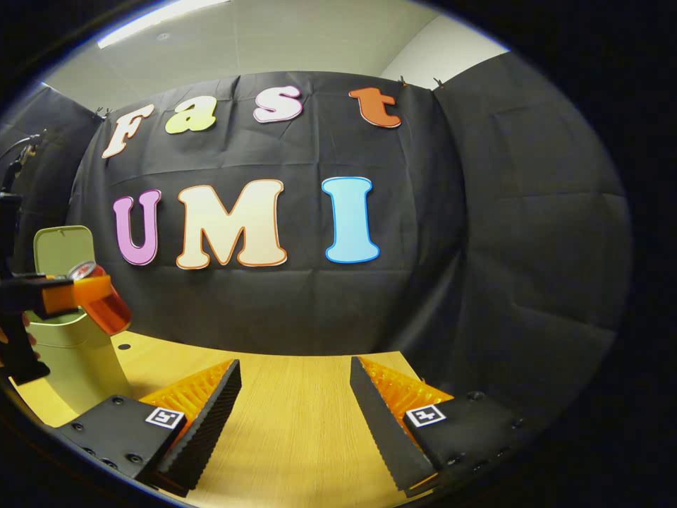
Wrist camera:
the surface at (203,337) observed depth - 66.0 centimeters
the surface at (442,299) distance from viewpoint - 78.0 centimeters
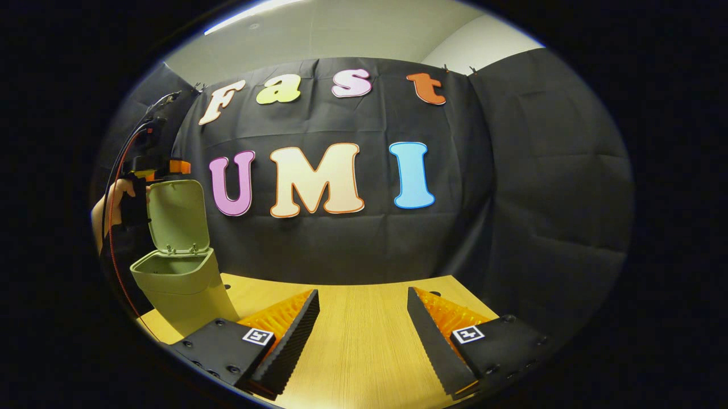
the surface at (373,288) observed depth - 68.9 centimeters
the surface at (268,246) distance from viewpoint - 68.9 centimeters
